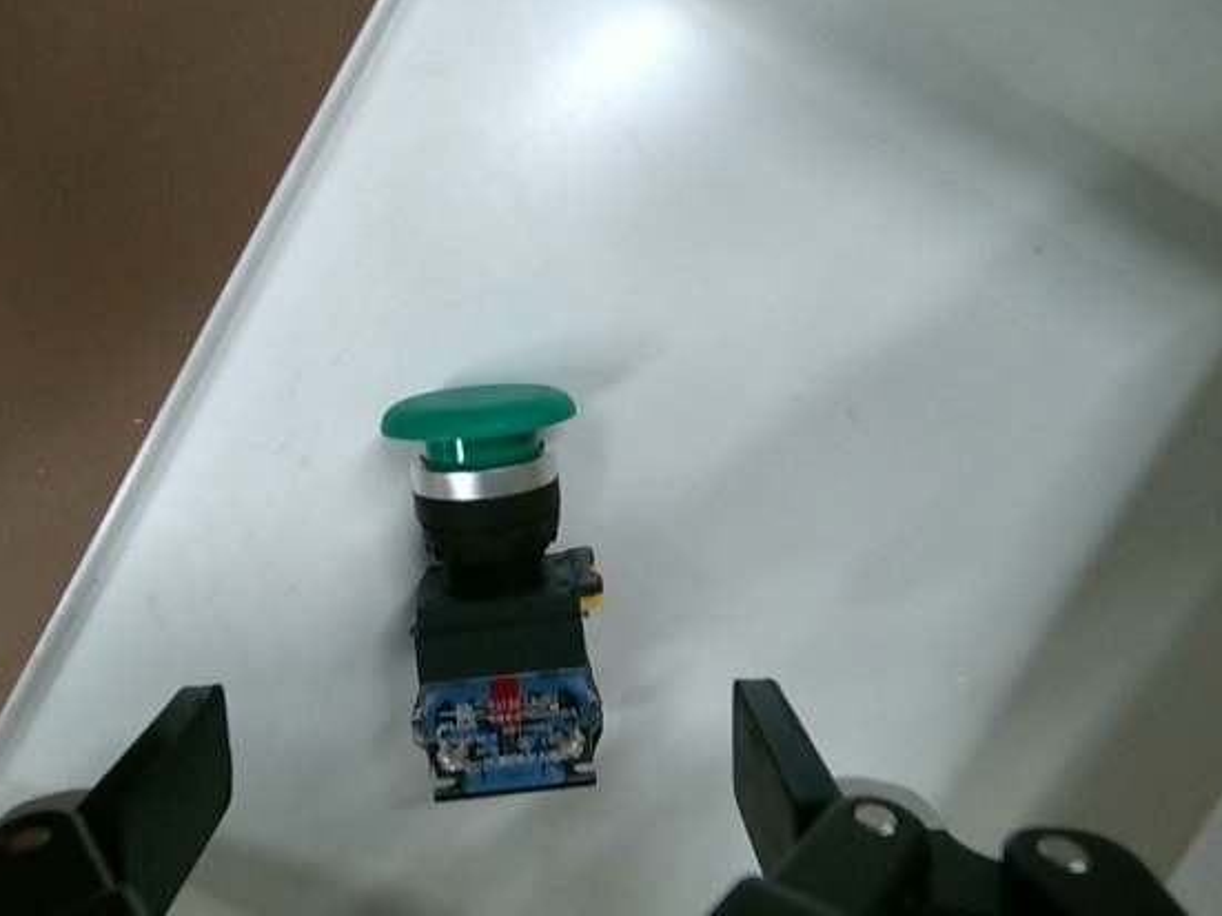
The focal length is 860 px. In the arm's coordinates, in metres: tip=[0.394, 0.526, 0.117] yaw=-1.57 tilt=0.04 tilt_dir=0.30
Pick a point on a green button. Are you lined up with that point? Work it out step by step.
Green button: pixel (484, 426)
Where the gripper would land: (481, 693)
Error right in the picture ≈ 0.001 m
Error up in the picture ≈ 0.053 m
Picture right, in the arm's axes = (cos(yaw), sin(yaw)) = (cos(-1.57), sin(-1.57)) = (0.001, -1.000)
Picture up, in the arm's axes = (-sin(yaw), cos(yaw)) = (1.000, 0.001)
Move = error right * picture right + error up * picture up = 0.001 * (0.001, -1.000) + 0.053 * (1.000, 0.001) = (0.053, -0.001) m
New position = tip + move = (0.394, 0.526) + (0.053, -0.001) = (0.447, 0.525) m
Length of the move = sqrt(0.053^2 + (-0.001)^2) = 0.053 m
Lined up (within 0.02 m)? 0.053 >= 0.02, so no
